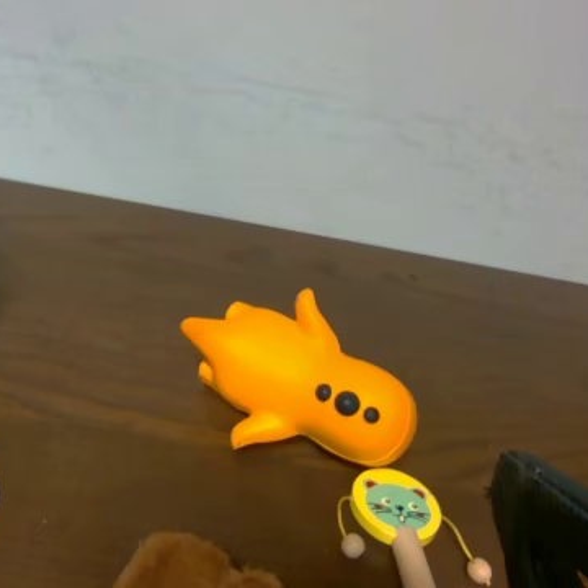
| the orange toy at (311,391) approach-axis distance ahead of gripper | 0.18 metres. |
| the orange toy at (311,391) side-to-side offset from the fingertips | Right by 0.04 metres. |
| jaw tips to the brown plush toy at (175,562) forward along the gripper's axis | 0.06 metres. |
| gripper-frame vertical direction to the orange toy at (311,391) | Down. |
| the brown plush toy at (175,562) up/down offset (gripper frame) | Down by 0.10 metres. |
